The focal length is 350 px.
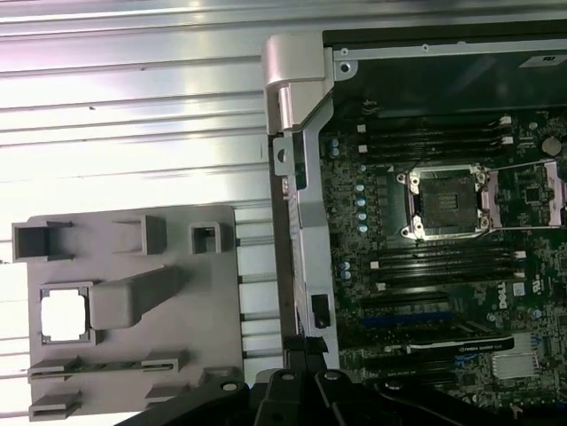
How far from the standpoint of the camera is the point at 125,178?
375 millimetres

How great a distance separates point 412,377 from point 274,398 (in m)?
0.31

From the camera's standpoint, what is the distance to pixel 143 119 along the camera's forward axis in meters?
0.38

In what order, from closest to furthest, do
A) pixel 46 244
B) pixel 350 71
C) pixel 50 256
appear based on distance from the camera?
pixel 350 71, pixel 50 256, pixel 46 244

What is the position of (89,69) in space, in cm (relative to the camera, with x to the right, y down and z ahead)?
(-21.2, -16.1, 37.9)

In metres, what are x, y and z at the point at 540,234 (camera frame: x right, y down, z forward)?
(0.271, 0.018, 0.364)

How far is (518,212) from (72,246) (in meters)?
0.47

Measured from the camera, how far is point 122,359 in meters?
0.36

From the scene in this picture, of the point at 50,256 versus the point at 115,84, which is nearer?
the point at 50,256

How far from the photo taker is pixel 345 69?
0.22m

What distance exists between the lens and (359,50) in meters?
0.21

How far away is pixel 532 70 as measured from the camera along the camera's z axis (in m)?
0.27

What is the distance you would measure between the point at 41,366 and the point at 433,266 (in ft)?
1.33

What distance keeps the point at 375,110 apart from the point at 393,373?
10.41 inches

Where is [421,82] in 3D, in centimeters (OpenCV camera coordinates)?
(10.8, -10.5, 27.1)

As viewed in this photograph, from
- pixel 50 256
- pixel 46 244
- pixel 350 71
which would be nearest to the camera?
pixel 350 71

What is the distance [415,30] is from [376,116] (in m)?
0.15

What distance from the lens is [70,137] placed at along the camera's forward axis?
376 millimetres

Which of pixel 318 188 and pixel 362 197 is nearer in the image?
pixel 318 188

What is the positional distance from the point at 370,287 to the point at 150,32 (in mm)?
363

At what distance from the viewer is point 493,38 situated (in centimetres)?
21.6

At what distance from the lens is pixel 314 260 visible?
20.6 cm
